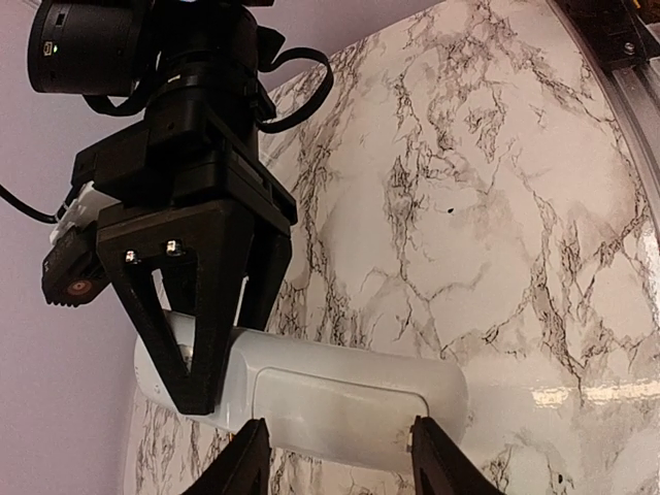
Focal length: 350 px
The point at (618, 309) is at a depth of 168mm.
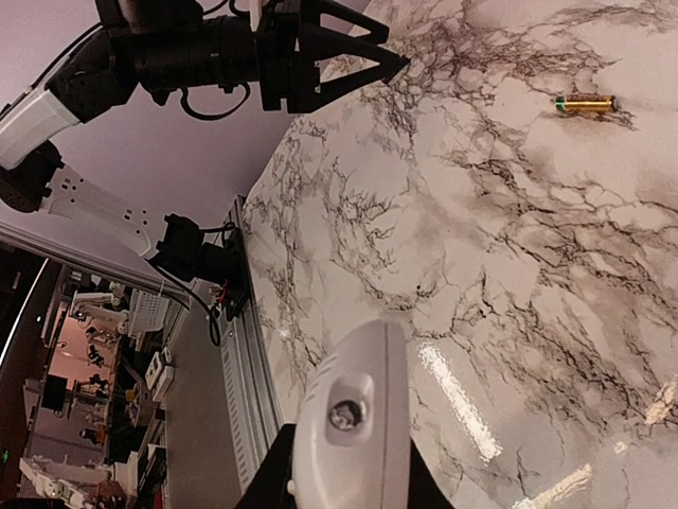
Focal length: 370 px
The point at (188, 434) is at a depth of 592mm.
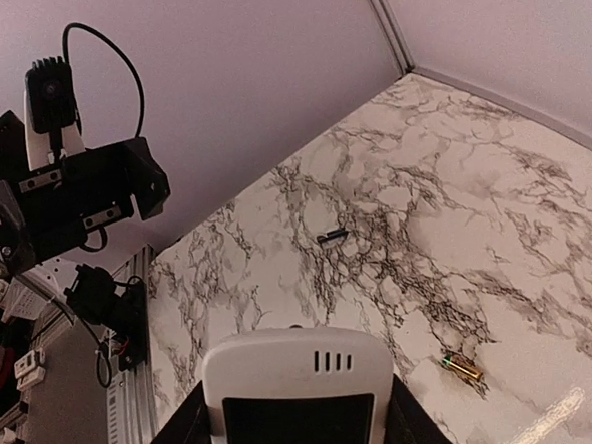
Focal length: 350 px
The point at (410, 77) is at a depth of 656mm.
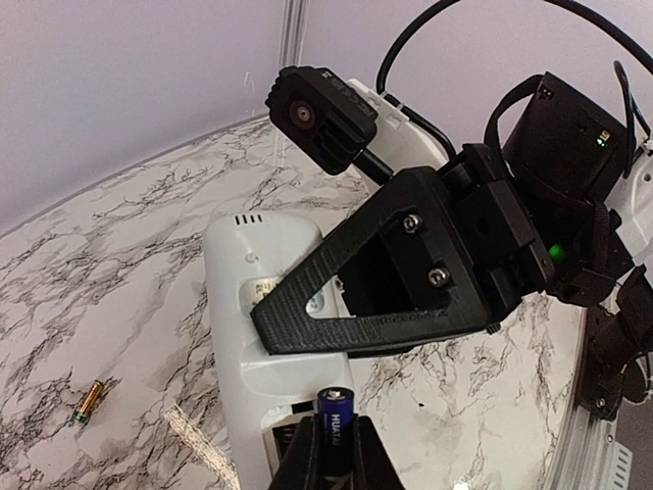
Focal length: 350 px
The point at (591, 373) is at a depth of 332mm.
